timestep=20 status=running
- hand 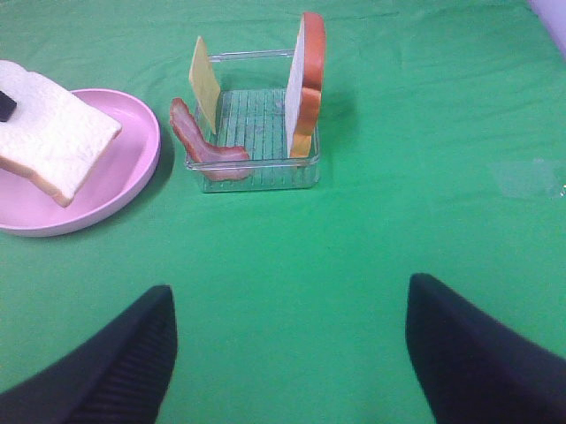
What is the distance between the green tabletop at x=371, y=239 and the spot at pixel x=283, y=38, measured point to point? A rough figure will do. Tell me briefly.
Around 362 mm, point to point.
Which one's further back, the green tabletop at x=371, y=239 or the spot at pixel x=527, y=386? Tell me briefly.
The green tabletop at x=371, y=239, I'd say.
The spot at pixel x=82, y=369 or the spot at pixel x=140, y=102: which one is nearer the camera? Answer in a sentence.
That's the spot at pixel x=82, y=369.
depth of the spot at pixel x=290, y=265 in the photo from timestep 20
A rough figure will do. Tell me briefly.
About 397 mm from the camera.
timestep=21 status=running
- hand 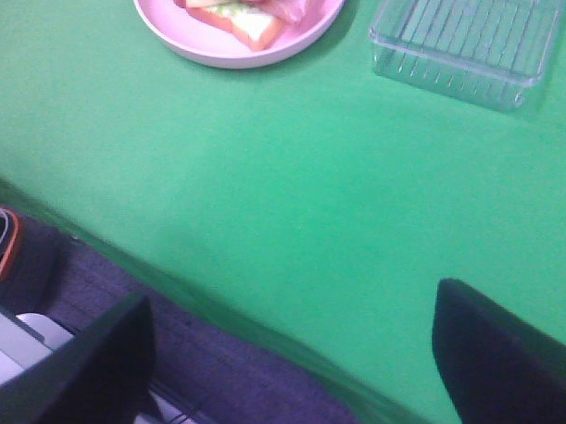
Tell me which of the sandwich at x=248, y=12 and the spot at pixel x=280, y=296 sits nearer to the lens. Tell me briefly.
The spot at pixel x=280, y=296, I think.
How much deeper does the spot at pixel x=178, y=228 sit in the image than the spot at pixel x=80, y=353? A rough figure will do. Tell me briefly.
Around 273 mm, I think.
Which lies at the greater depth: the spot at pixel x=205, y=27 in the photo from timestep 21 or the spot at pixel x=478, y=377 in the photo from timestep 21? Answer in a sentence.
I think the spot at pixel x=205, y=27 in the photo from timestep 21.
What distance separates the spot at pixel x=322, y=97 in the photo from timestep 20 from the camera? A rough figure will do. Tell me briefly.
548 mm or so.
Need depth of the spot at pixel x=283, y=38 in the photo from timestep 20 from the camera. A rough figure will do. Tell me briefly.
639 mm.
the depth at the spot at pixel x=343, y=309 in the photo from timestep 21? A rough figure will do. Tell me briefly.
326 mm or so.
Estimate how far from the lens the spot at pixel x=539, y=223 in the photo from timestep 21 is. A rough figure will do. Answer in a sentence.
The depth is 340 mm.
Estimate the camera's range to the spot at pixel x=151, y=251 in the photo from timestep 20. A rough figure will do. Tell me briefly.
Looks like 417 mm.
